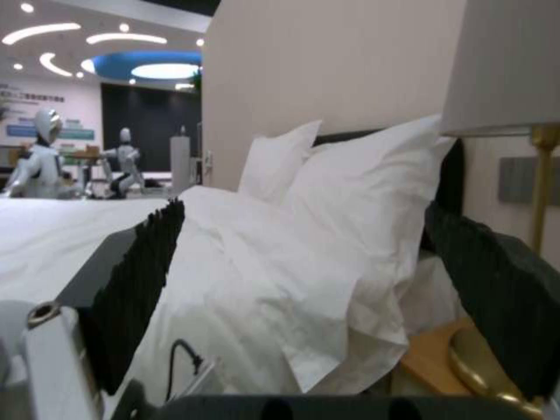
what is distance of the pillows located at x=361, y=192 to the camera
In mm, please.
It's roughly 847 mm from the lens.
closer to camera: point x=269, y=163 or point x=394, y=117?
Point x=394, y=117 is closer to the camera.
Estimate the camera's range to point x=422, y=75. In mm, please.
Roughly 968 mm from the viewpoint.
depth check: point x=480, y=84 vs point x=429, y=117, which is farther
I think point x=429, y=117.
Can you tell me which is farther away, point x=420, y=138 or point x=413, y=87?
Farther: point x=413, y=87
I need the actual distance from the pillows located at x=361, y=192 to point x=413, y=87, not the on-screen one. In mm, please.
Around 399 mm.
